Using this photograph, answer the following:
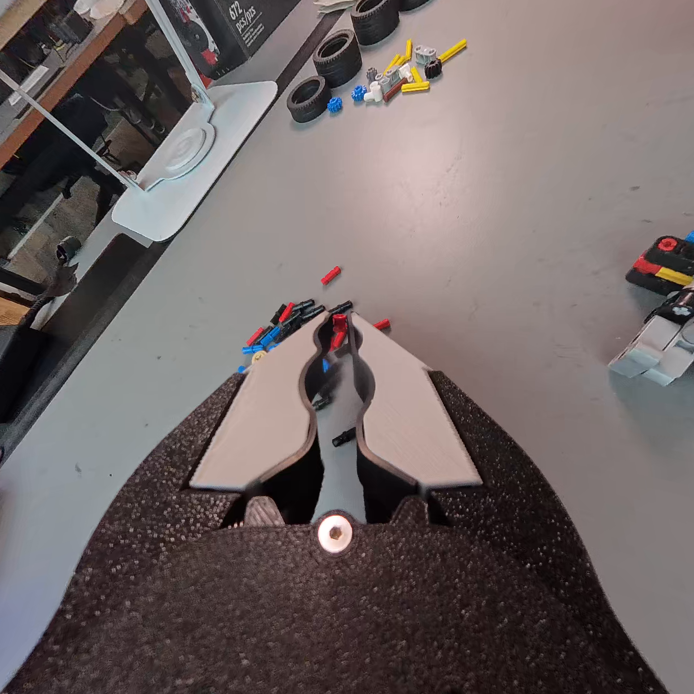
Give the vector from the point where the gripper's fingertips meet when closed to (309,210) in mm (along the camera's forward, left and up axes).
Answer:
(83, 30, 96)

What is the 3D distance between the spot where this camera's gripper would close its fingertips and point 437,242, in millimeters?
80

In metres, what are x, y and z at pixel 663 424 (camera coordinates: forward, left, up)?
(0.112, -0.122, -0.030)

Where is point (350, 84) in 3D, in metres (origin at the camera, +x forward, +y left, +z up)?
(0.276, -0.003, 0.249)

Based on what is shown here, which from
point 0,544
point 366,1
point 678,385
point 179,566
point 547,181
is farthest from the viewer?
point 366,1

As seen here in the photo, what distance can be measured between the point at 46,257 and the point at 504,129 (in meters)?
3.224

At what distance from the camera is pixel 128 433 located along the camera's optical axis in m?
0.225

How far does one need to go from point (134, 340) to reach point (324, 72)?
306 mm

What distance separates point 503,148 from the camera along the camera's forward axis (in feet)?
0.608

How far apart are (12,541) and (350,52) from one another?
1.633 ft

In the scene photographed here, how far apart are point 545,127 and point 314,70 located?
0.261 meters

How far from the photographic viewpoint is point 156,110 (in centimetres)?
213.8

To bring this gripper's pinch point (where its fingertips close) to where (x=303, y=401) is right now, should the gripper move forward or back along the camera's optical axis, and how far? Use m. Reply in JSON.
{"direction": "back", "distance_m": 0.068}

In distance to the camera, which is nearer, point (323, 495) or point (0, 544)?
point (323, 495)

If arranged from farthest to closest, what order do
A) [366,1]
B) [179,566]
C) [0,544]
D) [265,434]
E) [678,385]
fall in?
[366,1] > [0,544] > [678,385] > [265,434] > [179,566]

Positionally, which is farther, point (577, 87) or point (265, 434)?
point (577, 87)

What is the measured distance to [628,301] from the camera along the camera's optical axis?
0.131 metres

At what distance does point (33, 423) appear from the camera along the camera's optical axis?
27.9 centimetres

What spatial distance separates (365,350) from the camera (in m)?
0.106

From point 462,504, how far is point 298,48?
1.591ft

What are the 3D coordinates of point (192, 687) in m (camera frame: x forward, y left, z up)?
(0.037, 0.019, -0.043)

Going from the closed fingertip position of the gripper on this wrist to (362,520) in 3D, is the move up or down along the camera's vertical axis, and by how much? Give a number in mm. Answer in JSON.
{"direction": "down", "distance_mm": 99}

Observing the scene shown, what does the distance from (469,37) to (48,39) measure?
206.1 centimetres

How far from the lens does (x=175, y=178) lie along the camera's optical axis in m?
0.332

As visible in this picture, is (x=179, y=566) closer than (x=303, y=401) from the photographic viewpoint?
Yes

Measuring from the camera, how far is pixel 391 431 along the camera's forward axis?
0.249 feet

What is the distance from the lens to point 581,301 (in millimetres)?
138
